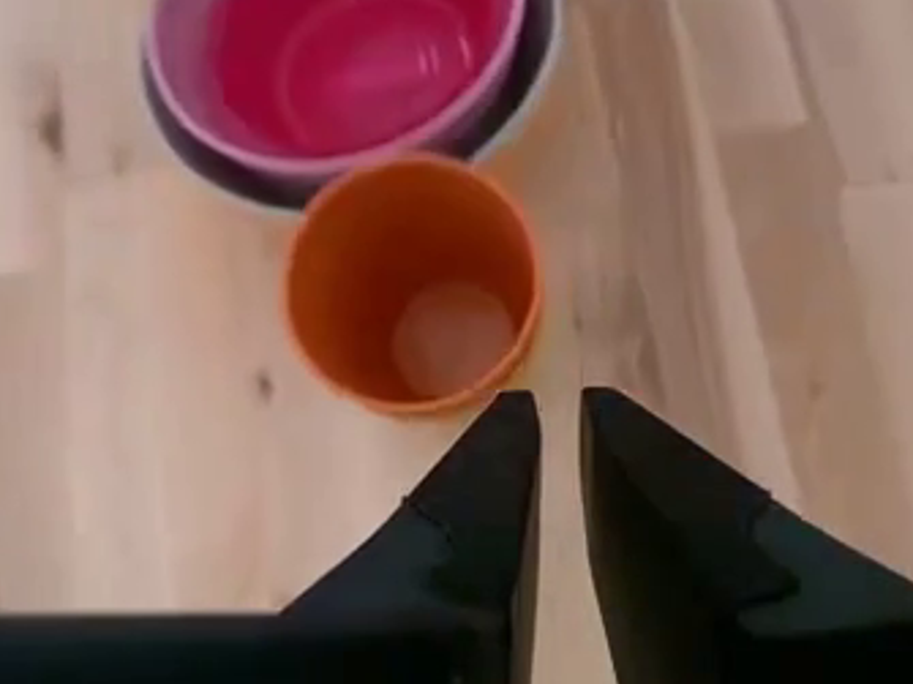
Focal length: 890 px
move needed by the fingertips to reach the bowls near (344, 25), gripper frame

Your fingertips get to the bowls near (344, 25) if you move the hand 0.074 m left, 0.026 m up and 0.323 m forward.

